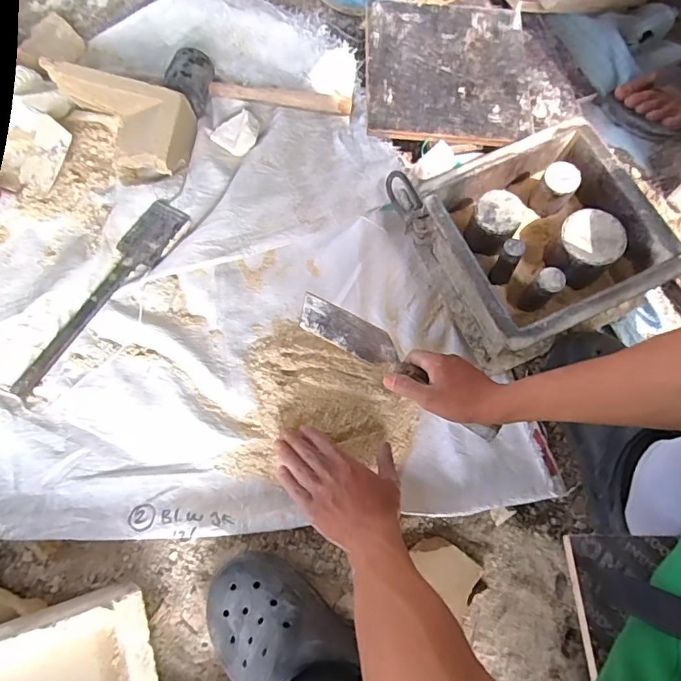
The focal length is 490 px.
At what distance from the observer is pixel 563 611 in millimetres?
554

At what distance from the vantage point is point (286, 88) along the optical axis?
2.543 ft

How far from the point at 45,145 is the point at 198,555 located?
598mm

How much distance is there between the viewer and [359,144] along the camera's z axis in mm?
757

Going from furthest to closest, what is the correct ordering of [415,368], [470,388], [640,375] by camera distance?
[415,368] > [470,388] > [640,375]

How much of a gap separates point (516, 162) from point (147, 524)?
2.035ft

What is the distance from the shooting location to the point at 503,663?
0.54 metres

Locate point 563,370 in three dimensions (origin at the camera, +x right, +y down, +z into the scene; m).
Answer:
(0.205, 0.028, 0.456)

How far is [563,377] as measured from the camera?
452 millimetres

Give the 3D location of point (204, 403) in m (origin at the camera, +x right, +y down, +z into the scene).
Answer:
(-0.174, 0.081, 0.632)

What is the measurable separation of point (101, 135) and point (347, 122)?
1.250ft

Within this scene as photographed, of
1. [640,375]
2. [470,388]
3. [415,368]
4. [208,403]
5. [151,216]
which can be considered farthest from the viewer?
[151,216]

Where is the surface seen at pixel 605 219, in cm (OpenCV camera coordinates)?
(31.6, -14.5, 59.0)

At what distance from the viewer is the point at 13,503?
0.56 meters

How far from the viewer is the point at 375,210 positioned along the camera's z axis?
719mm

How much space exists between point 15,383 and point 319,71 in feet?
2.07

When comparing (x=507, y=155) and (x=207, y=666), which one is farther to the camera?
(x=507, y=155)

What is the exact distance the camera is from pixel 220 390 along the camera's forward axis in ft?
2.07

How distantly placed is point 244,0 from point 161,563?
0.82m

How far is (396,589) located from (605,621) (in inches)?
10.28

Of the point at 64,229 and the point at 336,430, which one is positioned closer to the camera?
the point at 336,430

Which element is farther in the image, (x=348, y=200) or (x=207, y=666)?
(x=348, y=200)

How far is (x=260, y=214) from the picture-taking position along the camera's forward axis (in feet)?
2.32
